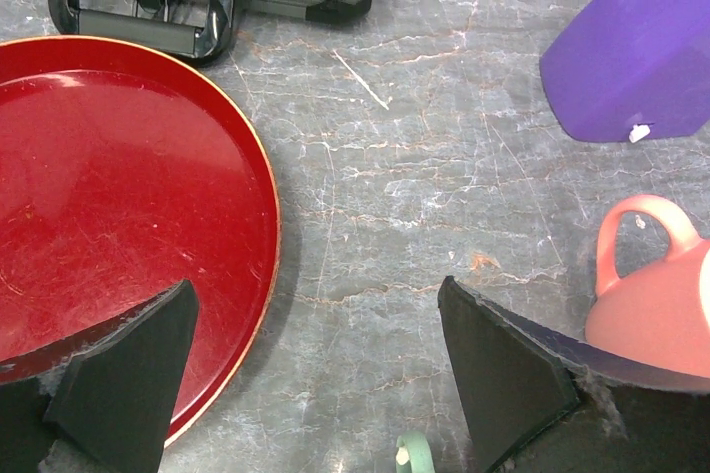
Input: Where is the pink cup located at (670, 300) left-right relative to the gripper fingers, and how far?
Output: Right by 167 millimeters.
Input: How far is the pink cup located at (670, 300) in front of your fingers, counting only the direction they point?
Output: 25 millimeters.
